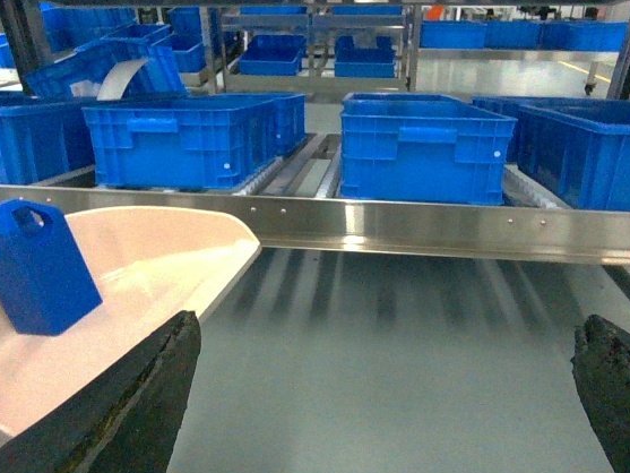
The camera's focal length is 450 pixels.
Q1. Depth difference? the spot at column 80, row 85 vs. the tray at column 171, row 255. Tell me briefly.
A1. Close to 101.7 centimetres.

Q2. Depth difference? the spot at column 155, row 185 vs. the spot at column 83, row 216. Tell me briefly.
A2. Close to 56.6 centimetres.

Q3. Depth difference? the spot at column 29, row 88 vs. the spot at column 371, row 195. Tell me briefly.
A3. Close to 55.6 centimetres.

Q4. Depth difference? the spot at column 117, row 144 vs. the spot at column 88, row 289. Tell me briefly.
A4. Close to 59.3 centimetres.

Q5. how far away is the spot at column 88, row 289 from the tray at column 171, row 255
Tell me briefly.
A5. roughly 7.9 centimetres

